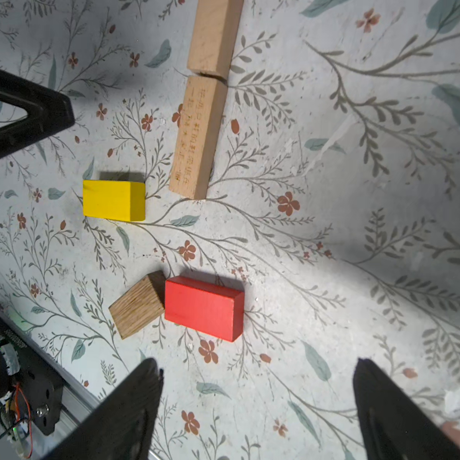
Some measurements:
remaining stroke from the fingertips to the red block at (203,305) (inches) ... 3
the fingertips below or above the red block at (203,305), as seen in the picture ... below
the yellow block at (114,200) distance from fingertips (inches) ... 7
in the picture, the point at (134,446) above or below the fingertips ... below
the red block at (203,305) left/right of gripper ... left
